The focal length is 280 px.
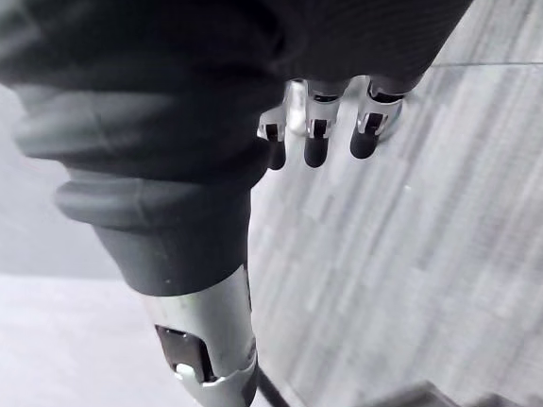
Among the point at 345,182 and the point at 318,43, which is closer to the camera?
the point at 318,43

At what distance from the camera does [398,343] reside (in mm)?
625

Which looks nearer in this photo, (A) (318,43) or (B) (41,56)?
(B) (41,56)

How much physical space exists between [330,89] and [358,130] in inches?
1.88

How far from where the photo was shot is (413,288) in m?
0.63

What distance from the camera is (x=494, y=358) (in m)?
0.50

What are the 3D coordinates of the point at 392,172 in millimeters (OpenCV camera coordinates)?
(302, -77, 713)

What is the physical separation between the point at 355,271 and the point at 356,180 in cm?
24.6

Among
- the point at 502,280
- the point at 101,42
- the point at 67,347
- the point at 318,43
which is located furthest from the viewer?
the point at 67,347

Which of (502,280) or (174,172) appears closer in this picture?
(174,172)

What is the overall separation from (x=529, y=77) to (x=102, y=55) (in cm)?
74.0

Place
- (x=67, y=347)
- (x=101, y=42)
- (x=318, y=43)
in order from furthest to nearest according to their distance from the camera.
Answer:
(x=67, y=347)
(x=318, y=43)
(x=101, y=42)

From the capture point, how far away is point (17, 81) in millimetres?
44

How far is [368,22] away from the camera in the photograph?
6.6 cm

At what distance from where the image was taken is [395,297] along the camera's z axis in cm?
65.2

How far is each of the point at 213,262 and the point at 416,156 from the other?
71.8cm

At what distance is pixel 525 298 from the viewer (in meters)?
0.49

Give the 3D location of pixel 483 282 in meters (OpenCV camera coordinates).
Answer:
(0.410, 0.153, 0.536)

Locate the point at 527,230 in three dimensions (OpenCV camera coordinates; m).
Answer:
(0.459, 0.049, 0.501)

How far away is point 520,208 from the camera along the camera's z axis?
1.688ft

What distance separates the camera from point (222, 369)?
7.2cm

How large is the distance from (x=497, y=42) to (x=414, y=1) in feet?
2.40

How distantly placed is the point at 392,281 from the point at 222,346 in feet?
2.24
